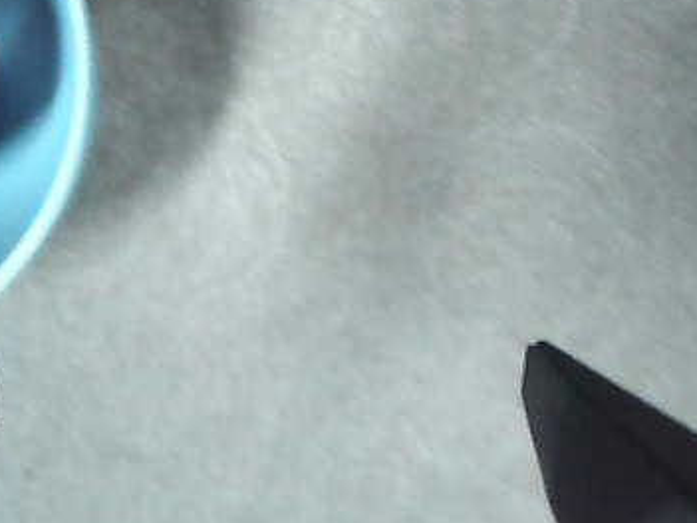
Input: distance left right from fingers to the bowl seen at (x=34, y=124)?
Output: 5.8 cm left
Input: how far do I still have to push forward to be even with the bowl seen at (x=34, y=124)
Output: 11.3 cm
